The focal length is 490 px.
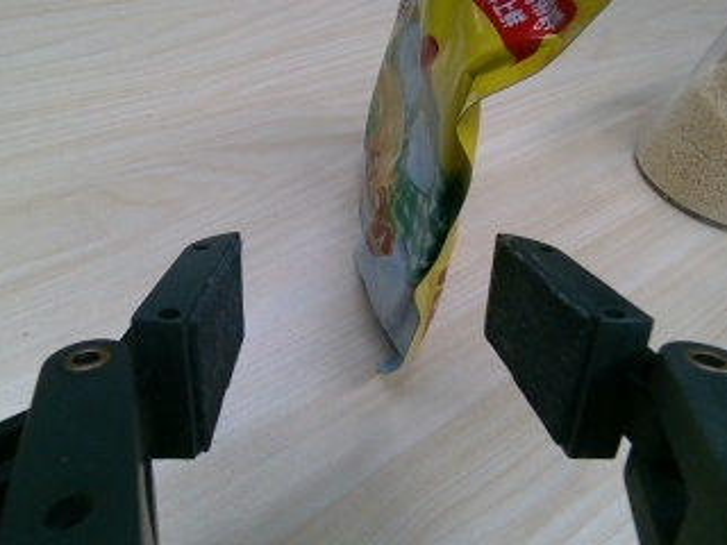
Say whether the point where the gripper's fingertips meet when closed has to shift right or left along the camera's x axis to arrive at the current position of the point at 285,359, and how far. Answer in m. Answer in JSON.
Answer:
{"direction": "left", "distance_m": 0.029}

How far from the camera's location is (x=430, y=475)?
0.494 feet

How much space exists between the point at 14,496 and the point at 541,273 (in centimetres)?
8.4

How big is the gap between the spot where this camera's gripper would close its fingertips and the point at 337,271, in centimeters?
8.0

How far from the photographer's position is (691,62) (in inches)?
14.38

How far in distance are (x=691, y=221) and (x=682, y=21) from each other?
0.843 ft

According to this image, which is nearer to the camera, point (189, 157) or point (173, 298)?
point (173, 298)

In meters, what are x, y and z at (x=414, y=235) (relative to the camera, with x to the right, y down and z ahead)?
(0.014, -0.010, 0.139)

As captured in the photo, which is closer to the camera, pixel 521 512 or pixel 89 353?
pixel 89 353

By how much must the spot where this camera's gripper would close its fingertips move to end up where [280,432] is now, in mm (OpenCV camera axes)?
(-29, 47, 38)

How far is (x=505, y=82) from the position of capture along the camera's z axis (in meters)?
0.083

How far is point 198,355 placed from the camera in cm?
7.5

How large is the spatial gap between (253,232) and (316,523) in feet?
0.356

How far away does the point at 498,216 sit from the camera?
22.8cm

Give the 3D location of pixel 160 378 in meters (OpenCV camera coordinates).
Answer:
(-0.032, 0.016, 0.075)

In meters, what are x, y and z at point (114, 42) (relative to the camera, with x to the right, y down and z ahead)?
(-0.135, -0.125, 0.257)

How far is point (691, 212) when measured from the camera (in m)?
0.256

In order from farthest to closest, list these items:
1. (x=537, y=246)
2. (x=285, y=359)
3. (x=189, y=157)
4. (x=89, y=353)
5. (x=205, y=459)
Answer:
(x=189, y=157) → (x=285, y=359) → (x=205, y=459) → (x=537, y=246) → (x=89, y=353)

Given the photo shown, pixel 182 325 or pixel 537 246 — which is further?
pixel 537 246

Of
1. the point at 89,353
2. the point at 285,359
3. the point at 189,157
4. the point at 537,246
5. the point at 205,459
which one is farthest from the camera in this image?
the point at 189,157

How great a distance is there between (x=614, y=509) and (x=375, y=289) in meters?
0.100

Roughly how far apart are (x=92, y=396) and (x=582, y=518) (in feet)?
0.483

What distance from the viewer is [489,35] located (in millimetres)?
83

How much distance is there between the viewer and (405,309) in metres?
0.143

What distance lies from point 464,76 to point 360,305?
110 millimetres

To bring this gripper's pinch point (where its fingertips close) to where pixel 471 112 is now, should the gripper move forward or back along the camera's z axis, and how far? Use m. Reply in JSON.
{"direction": "back", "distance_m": 0.026}

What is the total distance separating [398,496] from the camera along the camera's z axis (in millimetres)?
145
